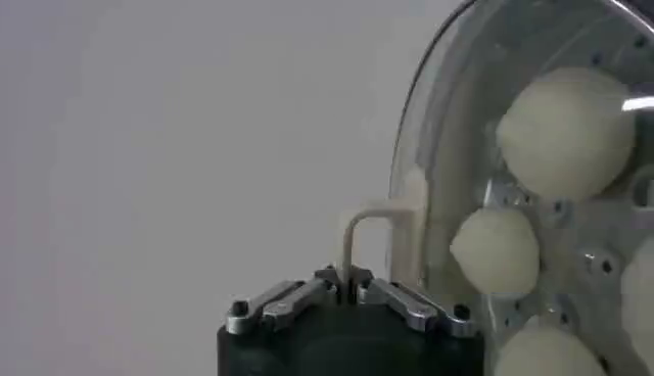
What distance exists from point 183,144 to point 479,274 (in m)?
0.412

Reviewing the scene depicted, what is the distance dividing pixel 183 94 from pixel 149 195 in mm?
157

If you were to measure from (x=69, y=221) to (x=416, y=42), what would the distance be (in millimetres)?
569

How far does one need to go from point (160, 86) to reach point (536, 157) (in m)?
0.463

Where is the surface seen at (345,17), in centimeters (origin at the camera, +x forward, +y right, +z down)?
(45.3, 2.9, -23.0)

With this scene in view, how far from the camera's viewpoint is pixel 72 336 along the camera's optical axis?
534 millimetres

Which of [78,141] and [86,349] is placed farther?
[86,349]

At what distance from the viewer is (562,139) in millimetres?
172

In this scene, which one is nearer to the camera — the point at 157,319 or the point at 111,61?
the point at 111,61

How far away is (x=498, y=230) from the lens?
251 millimetres

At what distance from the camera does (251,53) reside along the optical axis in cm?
45.8

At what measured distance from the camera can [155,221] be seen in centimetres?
50.3

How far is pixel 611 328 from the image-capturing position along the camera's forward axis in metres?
0.182

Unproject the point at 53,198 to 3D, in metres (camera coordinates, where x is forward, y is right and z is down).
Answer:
(0.498, -0.404, 0.015)

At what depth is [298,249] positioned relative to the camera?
1.667 ft

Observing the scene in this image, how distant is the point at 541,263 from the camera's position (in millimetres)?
237

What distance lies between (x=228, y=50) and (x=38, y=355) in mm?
567

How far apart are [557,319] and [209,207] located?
1.410 ft

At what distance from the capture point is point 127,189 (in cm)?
49.5

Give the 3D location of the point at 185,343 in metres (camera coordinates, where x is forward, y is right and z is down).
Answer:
(0.533, -0.221, 0.247)

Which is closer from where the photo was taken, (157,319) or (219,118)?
(219,118)
